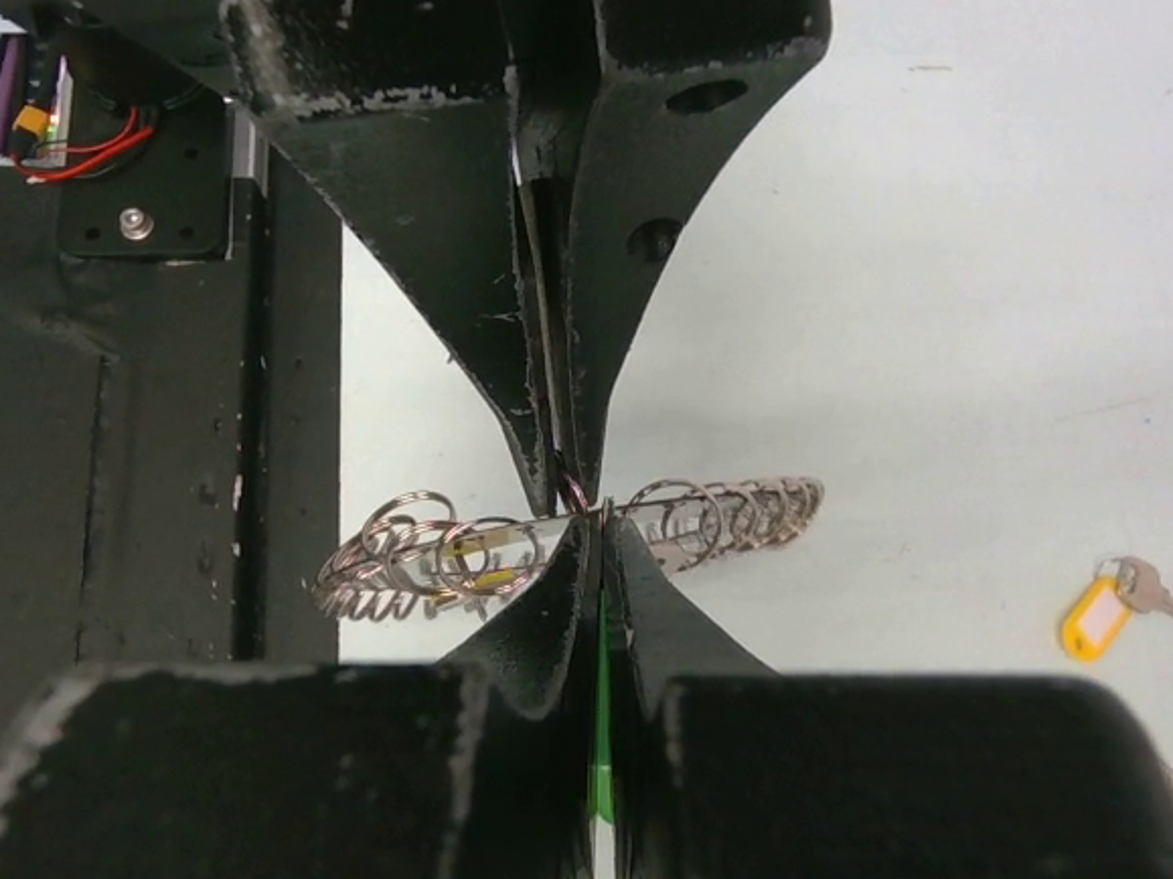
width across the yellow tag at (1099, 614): 1.0 inches
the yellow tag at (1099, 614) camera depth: 14.5 inches
